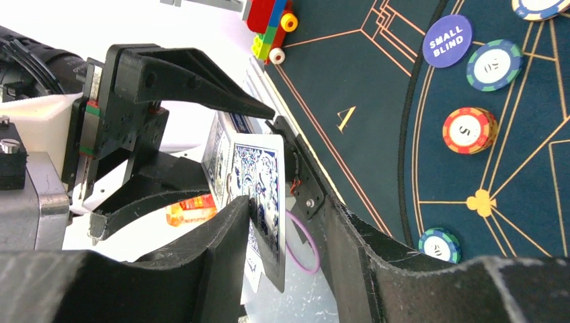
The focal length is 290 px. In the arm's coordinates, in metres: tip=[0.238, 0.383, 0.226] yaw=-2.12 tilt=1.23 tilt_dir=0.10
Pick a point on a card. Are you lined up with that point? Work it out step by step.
Card: pixel (258, 182)
Going straight down, the gripper lands at: (489, 199)
Offset right in the image ≈ 0.002 m
Offset up in the image ≈ 0.018 m
Image right, in the arm's axes = (cos(yaw), sin(yaw)) = (cos(-2.12), sin(-2.12)) = (-0.522, -0.853)
Image up, in the arm's axes = (-sin(yaw), cos(yaw)) = (0.853, -0.522)
Move = offset right × image right + offset up × image up = 0.002 × (-0.522, -0.853) + 0.018 × (0.853, -0.522) = (0.014, -0.011) m
Goal = tip + move = (0.238, 0.383) + (0.014, -0.011) = (0.252, 0.372) m
Length of the move = √(0.014² + (-0.011)²) = 0.018 m
Lined up (within 0.02 m)? 0.018 < 0.02, so yes
